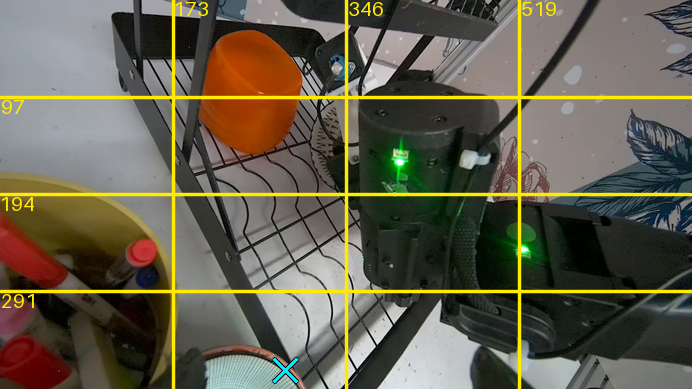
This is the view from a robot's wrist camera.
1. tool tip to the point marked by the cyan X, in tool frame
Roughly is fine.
Roughly 34 millimetres left, 97 millimetres down and 61 millimetres forward.
